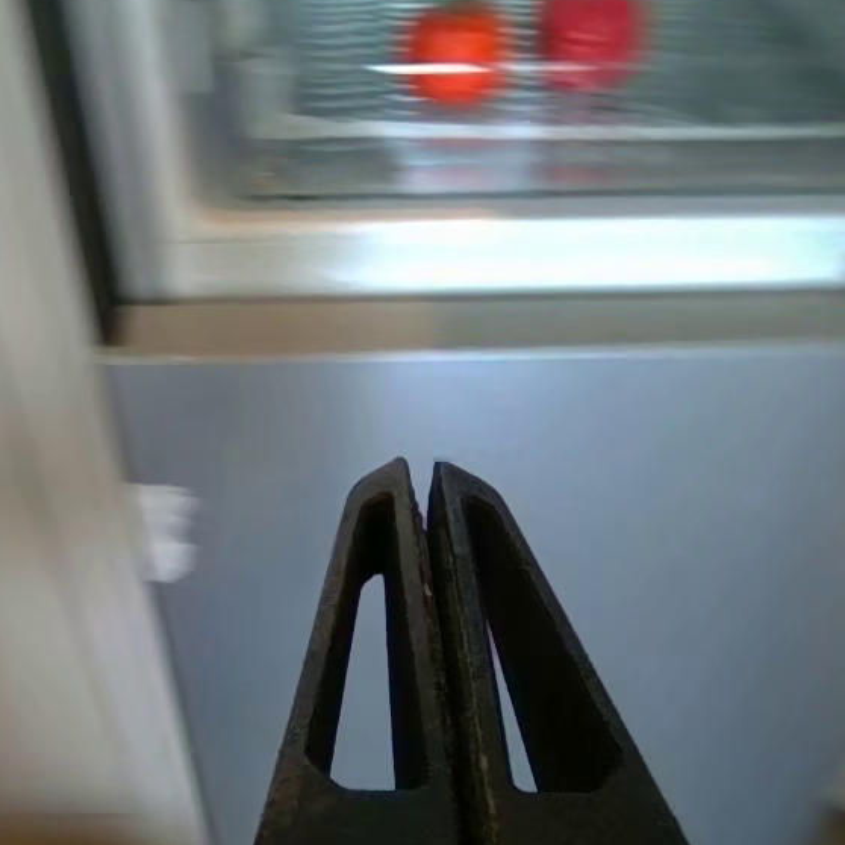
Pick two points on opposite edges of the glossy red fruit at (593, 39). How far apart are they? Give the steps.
Physical size ≈ 6.7 cm
Edge pixels: (539, 39), (644, 39)
Apparent size = 644 − 539 = 105 px
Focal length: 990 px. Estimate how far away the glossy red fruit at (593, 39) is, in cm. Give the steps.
Distance = focal length × physical size / apparent size = 990 × 6.7 / 105 = 63.2 cm
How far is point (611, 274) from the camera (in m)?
0.62
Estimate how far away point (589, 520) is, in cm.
70.0
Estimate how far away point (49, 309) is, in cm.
67.2
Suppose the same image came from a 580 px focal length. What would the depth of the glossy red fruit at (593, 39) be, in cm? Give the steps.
Distance = focal length × physical size / apparent size = 580 × 6.7 / 105 = 37.0 cm
